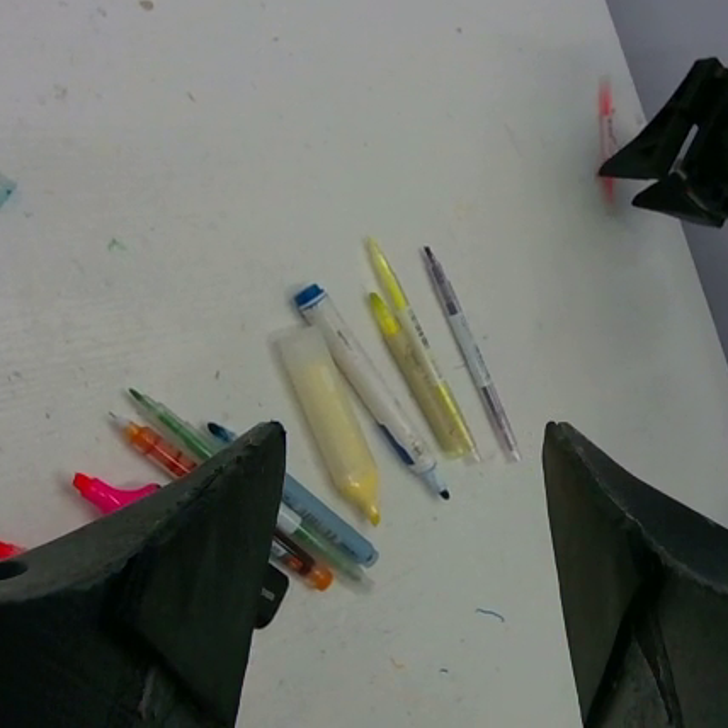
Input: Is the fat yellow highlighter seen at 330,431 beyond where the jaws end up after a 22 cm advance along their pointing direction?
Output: No.
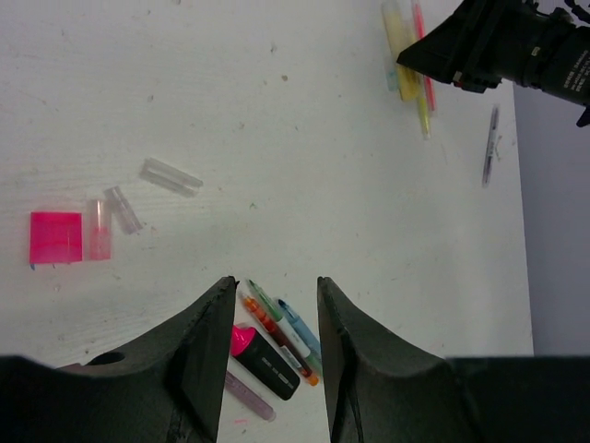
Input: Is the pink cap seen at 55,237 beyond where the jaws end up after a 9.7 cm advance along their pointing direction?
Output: No.
